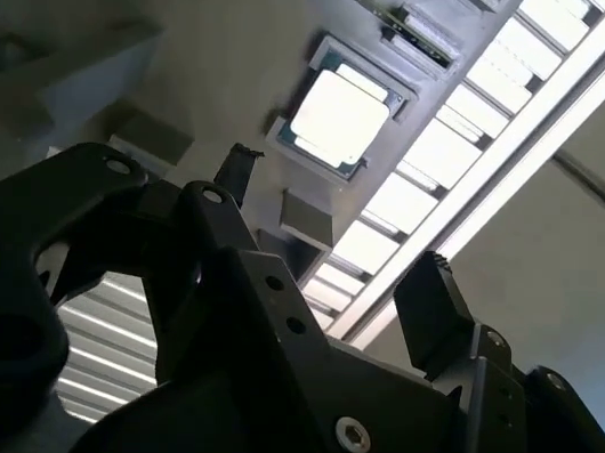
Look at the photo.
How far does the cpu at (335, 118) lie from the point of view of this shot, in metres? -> around 0.234 m
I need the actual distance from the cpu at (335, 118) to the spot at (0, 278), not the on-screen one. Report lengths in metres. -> around 0.191 m
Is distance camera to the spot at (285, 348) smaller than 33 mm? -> no
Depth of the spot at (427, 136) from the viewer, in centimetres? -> around 26.0 cm
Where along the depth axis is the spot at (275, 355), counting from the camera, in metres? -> around 0.069 m
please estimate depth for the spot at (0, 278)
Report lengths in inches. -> around 2.5 in
